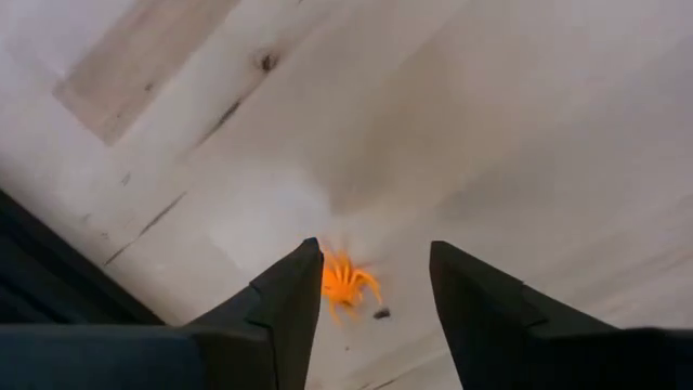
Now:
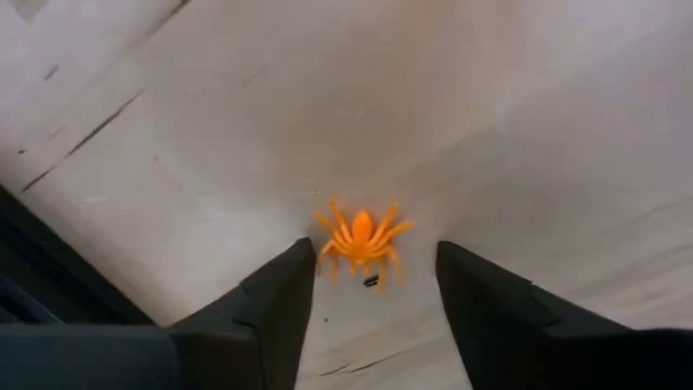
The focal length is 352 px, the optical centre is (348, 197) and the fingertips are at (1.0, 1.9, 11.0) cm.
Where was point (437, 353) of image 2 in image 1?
[441, 370]
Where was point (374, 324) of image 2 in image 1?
[387, 348]
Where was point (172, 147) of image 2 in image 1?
[215, 223]
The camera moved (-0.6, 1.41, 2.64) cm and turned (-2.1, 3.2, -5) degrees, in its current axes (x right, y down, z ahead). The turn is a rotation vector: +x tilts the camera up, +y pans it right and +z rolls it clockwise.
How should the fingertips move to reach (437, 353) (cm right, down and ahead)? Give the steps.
Same point in image 1: (441, 370)
Lens distortion: small
Without the rotation = (441, 370) rotated by (2.1, -3.2, 5) degrees = (405, 359)
Shift in x = 405 - 437 = -32 px
Pixels from centre = 405 - 348 = 57 px
Depth = (focal length * move right - pixels from centre * move ahead) / shift = (352 * (-0.6) - 57 * 2.64) / (-32) = (-211.2 - 150.48) / (-32) = -361.68 / (-32) = 11.3 cm
Right of the camera = (x - centre x) * depth / focal length = (437 - 348) * 11.3 / 352 = 2.9 cm
Down from the camera = (y - centre y) * depth / focal length = (353 - 197) * 11.3 / 352 = 5.0 cm
Offset = (right, down, depth) - fingertips = (2.9, 5.0, 11.3) - (1.0, 1.9, 11.0) = (1.9, 3.1, 0.3) cm
Between the fingers? no
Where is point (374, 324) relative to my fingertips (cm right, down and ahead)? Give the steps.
Same point in image 1: (387, 348)
Lens distortion: small
Without the rotation = (387, 348) rotated by (2.1, -3.2, 5) degrees = (354, 334)
Shift in x = 354 - 374 = -20 px
Pixels from centre = 354 - 348 = 6 px
Depth = (focal length * move right - pixels from centre * move ahead) / shift = (352 * (-0.6) - 6 * 2.64) / (-20) = (-211.2 - 15.84) / (-20) = -227.04 / (-20) = 11.4 cm
Right of the camera = (x - centre x) * depth / focal length = (374 - 348) * 11.4 / 352 = 0.8 cm
Down from the camera = (y - centre y) * depth / focal length = (324 - 197) * 11.4 / 352 = 4.1 cm
Offset = (right, down, depth) - fingertips = (0.8, 4.1, 11.4) - (1.0, 1.9, 11.0) = (-0.2, 2.2, 0.4) cm
Between the fingers? no
